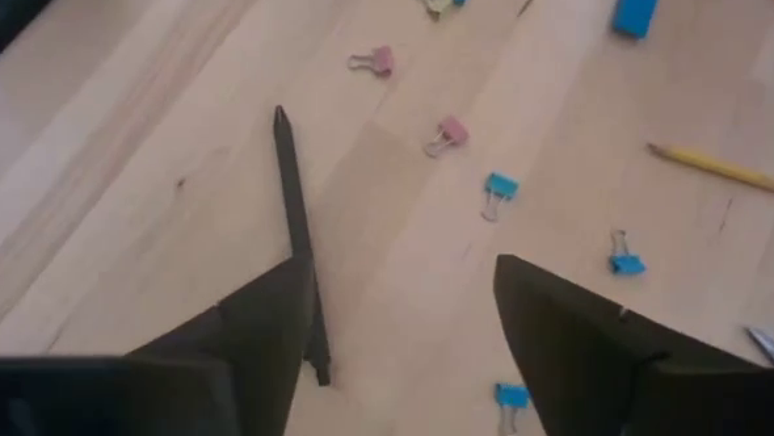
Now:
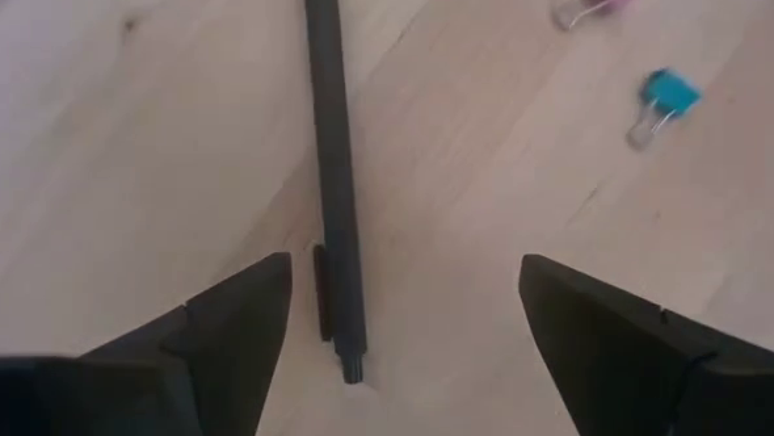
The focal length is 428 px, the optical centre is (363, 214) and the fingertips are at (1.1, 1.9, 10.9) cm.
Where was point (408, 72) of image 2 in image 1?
[341, 193]
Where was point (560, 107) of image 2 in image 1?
[436, 201]
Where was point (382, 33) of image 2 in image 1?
[323, 172]
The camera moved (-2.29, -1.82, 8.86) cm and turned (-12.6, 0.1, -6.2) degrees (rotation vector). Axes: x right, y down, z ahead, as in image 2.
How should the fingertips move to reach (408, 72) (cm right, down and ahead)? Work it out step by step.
Same point in image 1: (341, 193)
Lens distortion: small
Without the rotation = (341, 193) rotated by (12.6, -0.1, 6.2) degrees = (347, 94)
Disparity in x = 347 - 408 = -61 px
Pixels from centre = 347 - 363 = -16 px
Depth = (focal length * move right - pixels from centre * move ahead) / disparity = (428 * (-2.29) - (-16) * 8.86) / (-61) = (-980.12 - (-141.76)) / (-61) = -838.36 / (-61) = 13.7 cm
Right of the camera = (x - centre x) * depth / focal length = (408 - 363) * 13.7 / 428 = 1.4 cm
Down from the camera = (y - centre y) * depth / focal length = (72 - 214) * 13.7 / 428 = -4.5 cm
Offset = (right, down, depth) - fingertips = (1.4, -4.5, 13.7) - (1.1, 1.9, 10.9) = (0.3, -6.4, 2.8) cm
Is that point where the fingertips would close? no
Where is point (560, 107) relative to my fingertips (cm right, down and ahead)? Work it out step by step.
Same point in image 1: (436, 201)
Lens distortion: small
Without the rotation = (436, 201) rotated by (12.6, -0.1, 6.2) degrees = (444, 113)
Disparity in x = 444 - 560 = -116 px
Pixels from centre = 444 - 363 = 81 px
Depth = (focal length * move right - pixels from centre * move ahead) / disparity = (428 * (-2.29) - 81 * 8.86) / (-116) = (-980.12 - 717.66) / (-116) = -1697.78 / (-116) = 14.6 cm
Right of the camera = (x - centre x) * depth / focal length = (560 - 363) * 14.6 / 428 = 6.7 cm
Down from the camera = (y - centre y) * depth / focal length = (107 - 214) * 14.6 / 428 = -3.6 cm
Offset = (right, down, depth) - fingertips = (6.7, -3.6, 14.6) - (1.1, 1.9, 10.9) = (5.6, -5.5, 3.7) cm
Is that point where the fingertips would close? no
